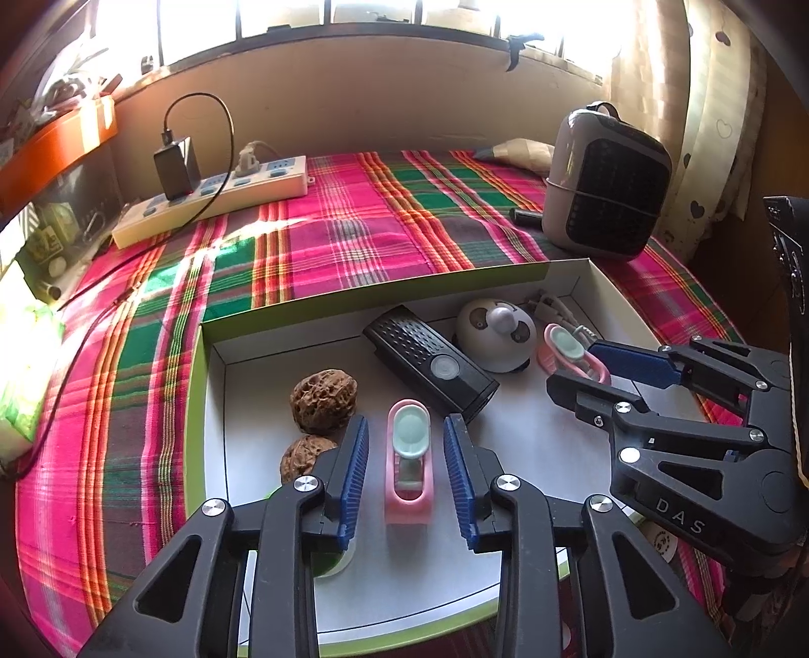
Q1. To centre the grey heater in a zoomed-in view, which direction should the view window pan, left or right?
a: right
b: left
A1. a: right

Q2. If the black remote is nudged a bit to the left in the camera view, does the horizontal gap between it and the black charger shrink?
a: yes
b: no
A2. a: yes

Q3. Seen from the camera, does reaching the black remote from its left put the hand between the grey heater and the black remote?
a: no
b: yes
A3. a: no

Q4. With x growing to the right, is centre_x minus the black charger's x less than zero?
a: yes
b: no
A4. b: no

